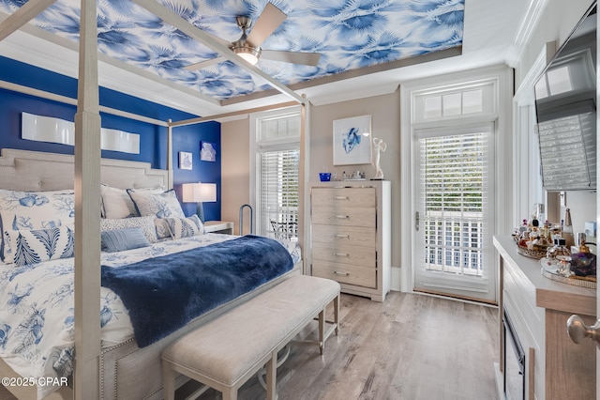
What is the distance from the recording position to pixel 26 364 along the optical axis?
1.28 metres

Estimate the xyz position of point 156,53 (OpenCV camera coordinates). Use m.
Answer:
(-1.42, -1.45, 2.83)

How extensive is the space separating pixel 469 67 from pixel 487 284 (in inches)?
90.3

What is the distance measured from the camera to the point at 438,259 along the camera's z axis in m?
3.31

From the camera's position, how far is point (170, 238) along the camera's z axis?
289cm

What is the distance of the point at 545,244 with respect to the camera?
1.18 m

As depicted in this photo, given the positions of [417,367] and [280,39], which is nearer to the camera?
[417,367]

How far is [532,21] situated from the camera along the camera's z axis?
6.83 ft

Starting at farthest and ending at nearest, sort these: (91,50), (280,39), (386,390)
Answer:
(280,39) → (386,390) → (91,50)

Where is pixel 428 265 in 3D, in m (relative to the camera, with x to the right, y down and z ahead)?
(1.51, 0.77, 3.36)

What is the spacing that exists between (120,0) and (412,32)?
7.58 feet

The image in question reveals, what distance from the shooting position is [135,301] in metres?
1.37

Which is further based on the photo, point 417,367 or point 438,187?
point 438,187

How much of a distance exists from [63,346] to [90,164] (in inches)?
30.2

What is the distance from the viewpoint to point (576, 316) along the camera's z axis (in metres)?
0.58

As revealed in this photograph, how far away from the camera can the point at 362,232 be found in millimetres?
3252

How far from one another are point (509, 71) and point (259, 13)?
2484 mm

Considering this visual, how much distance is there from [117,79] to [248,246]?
257cm

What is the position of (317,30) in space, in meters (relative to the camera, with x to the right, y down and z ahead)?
(0.15, -1.46, 2.47)

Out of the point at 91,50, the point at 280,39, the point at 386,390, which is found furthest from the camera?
the point at 280,39

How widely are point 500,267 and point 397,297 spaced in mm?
1696

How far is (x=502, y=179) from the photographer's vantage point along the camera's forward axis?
2.90m
